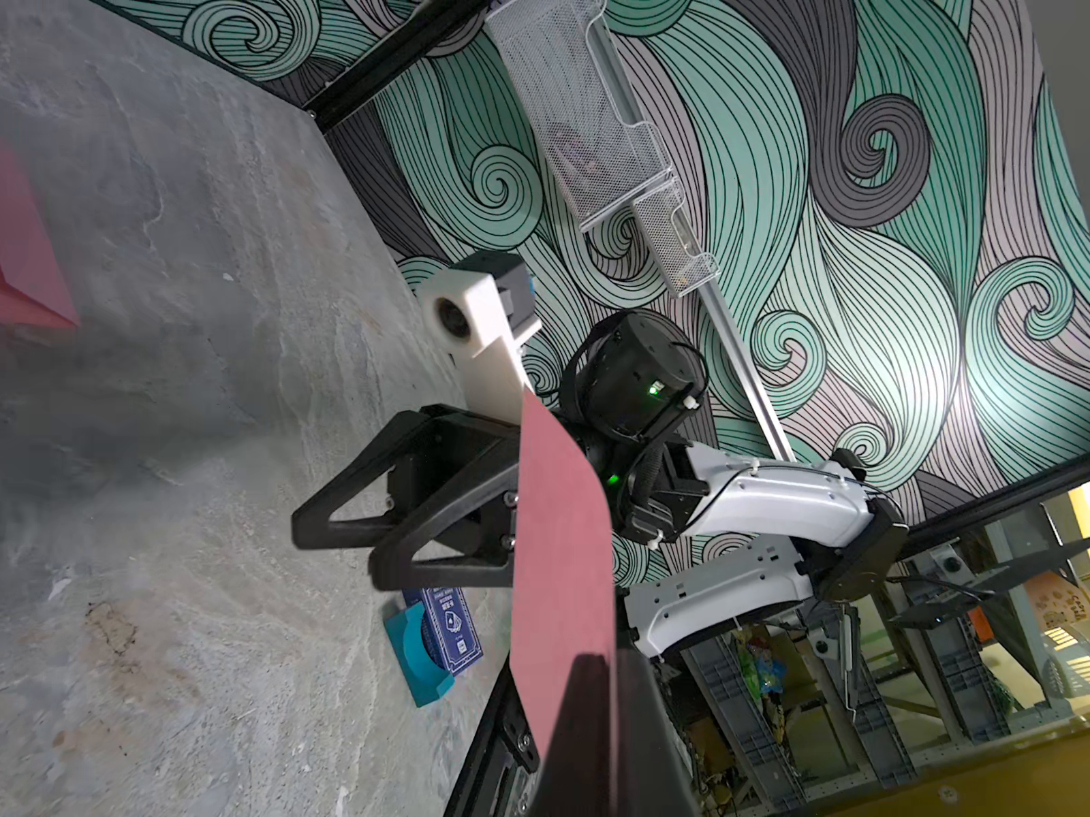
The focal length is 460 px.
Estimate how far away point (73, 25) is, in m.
0.38
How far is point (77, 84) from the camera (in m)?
0.36
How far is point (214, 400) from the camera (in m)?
0.35
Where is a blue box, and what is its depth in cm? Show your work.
Pixel: (451, 642)
Opposite edges: (422, 636), (470, 615)
Span in the image = sqrt((470 - 422)**2 + (636 - 615)**2) = 52 px
Real span ~ 5.3 cm
Distance = focal length * real span / span in the image = 460 * 5.3 / 52 = 46.9 cm
